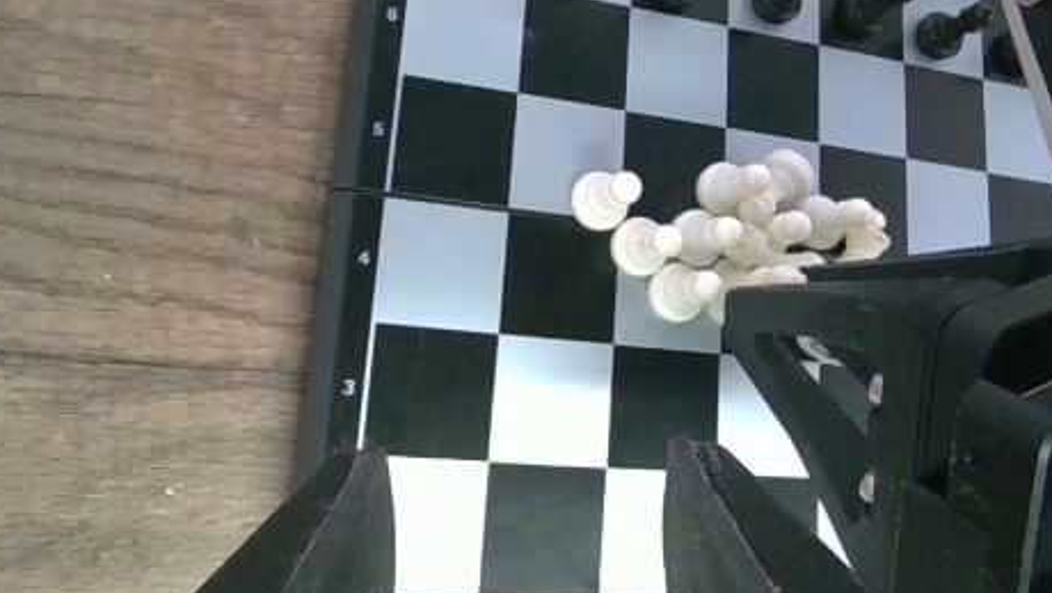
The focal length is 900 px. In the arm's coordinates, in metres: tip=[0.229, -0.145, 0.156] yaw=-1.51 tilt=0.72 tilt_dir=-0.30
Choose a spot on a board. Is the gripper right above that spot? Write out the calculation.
Board: at (488, 349)
Where the gripper would land: (372, 435)
Error right in the image ≈ 0.028 m
Error up in the image ≈ 0.020 m
Image right, in the arm's axes = (cos(yaw), sin(yaw)) = (cos(-1.51), sin(-1.51)) = (0.061, -0.998)
Image up, in the arm's axes = (-sin(yaw), cos(yaw)) = (0.998, 0.061)
Move = error right * image right + error up * image up = 0.028 * (0.061, -0.998) + 0.020 * (0.998, 0.061) = (0.022, -0.027) m
New position = tip + move = (0.229, -0.145) + (0.022, -0.027) = (0.251, -0.172) m
Distance to move = sqrt(0.022^2 + (-0.027)^2) = 0.035 m
Lined up (within 0.02 m)? 0.035 >= 0.02, so no
